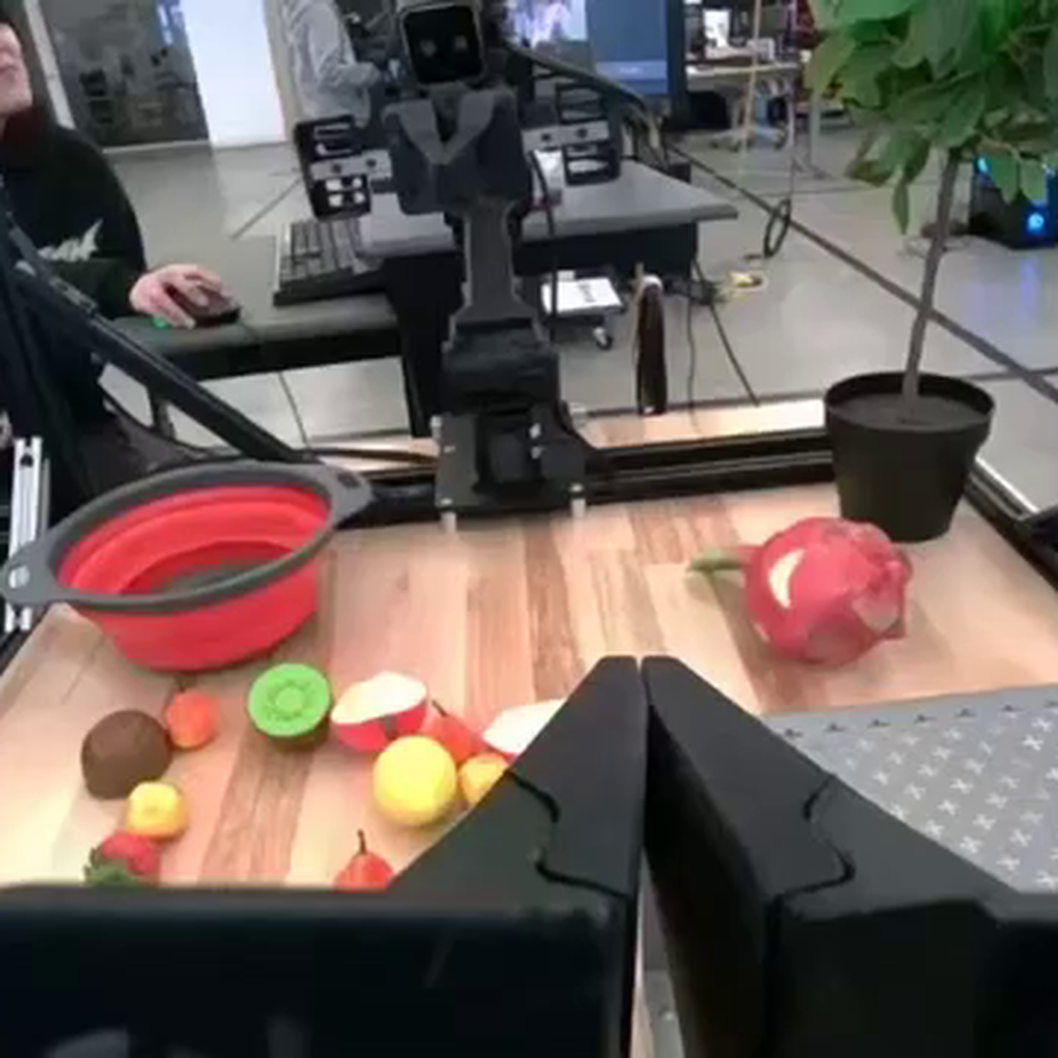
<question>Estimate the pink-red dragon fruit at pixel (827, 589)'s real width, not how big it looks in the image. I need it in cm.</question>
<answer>I'd put it at 9.5 centimeters.</answer>
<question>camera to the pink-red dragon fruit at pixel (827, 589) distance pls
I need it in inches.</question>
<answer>I'd say 21.0 inches.</answer>
